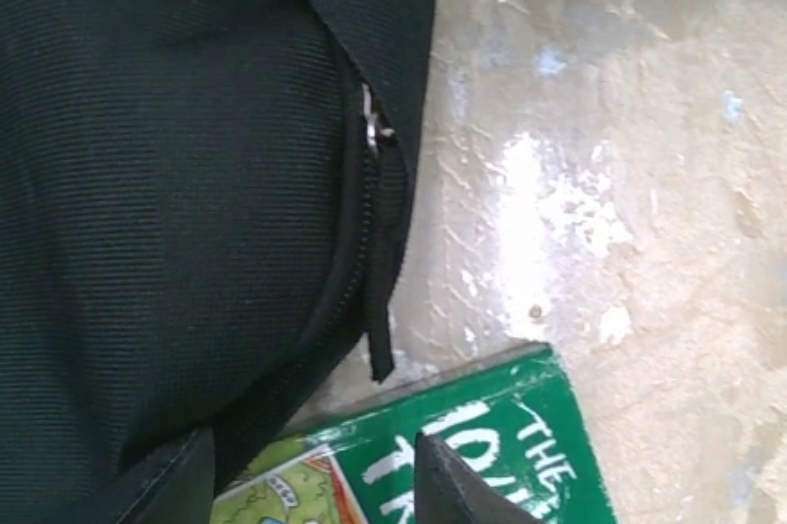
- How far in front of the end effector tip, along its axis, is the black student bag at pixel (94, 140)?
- Still 3.6 centimetres.
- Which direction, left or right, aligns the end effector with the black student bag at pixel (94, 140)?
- The answer is left.
